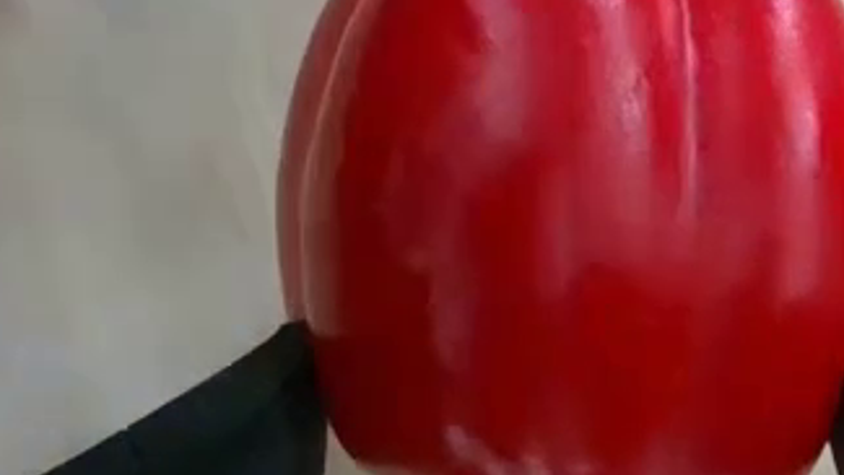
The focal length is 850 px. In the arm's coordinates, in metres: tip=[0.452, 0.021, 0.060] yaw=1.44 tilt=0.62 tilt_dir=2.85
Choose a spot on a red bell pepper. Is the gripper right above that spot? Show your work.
Red bell pepper: pixel (577, 167)
Going straight down, the gripper lands at: (598, 368)
Gap right in the image ≈ -0.008 m
Gap up in the image ≈ 0.016 m
Image right, in the arm's axes = (cos(yaw), sin(yaw)) = (cos(1.44), sin(1.44)) = (0.130, 0.991)
Image up, in the arm's axes = (-sin(yaw), cos(yaw)) = (-0.991, 0.130)
Move = gap right × image right + gap up × image up = -0.008 × (0.130, 0.991) + 0.016 × (-0.991, 0.130) = (-0.017, -0.006) m
Target = tip + move = (0.452, 0.021) + (-0.017, -0.006) = (0.435, 0.015) m
Distance to move = √((-0.017)² + (-0.006)²) = 0.018 m
Lined up (within 0.02 m)? 0.018 < 0.02, so yes
